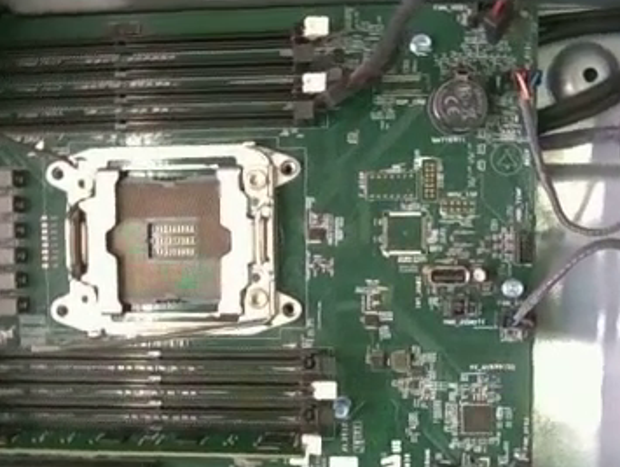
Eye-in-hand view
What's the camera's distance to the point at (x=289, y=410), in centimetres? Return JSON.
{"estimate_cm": 27.3}

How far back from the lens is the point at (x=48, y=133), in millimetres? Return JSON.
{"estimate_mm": 284}

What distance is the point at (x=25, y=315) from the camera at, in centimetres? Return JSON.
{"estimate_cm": 28.4}

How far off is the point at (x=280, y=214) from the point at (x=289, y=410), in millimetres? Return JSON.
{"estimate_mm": 79}

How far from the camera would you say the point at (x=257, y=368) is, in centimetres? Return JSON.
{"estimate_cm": 27.6}

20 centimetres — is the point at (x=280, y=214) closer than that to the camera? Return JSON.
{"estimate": false}

